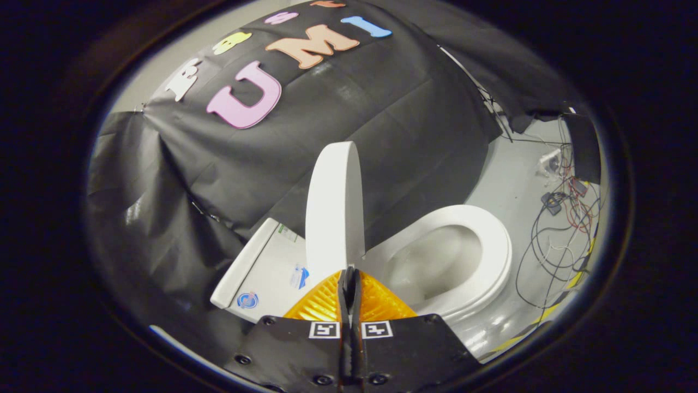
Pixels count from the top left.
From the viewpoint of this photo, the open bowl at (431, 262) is 405 millimeters away.
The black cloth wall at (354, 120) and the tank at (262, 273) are 607 millimeters apart.
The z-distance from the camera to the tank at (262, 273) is 309 millimeters.
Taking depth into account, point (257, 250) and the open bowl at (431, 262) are 421 millimeters apart.
